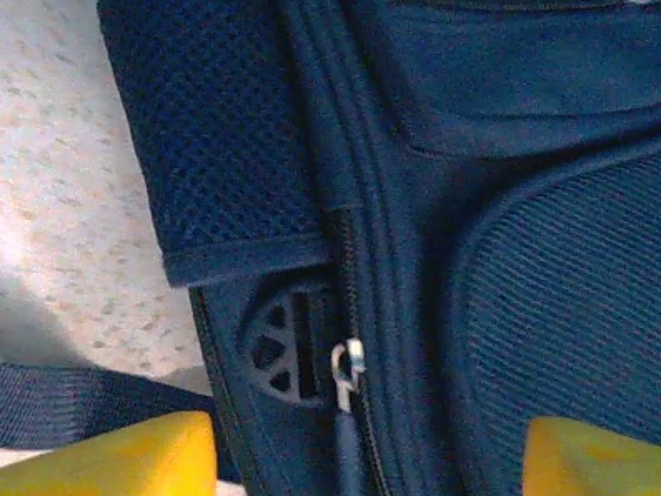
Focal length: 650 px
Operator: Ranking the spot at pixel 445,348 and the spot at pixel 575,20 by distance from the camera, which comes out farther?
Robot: spot at pixel 575,20
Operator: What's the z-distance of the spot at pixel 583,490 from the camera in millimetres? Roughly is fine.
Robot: 70
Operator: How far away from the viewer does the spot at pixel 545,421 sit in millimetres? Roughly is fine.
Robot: 86
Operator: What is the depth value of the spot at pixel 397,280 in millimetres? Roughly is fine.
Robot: 148
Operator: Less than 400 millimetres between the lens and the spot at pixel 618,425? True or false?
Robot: true
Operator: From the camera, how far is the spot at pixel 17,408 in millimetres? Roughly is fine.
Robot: 197
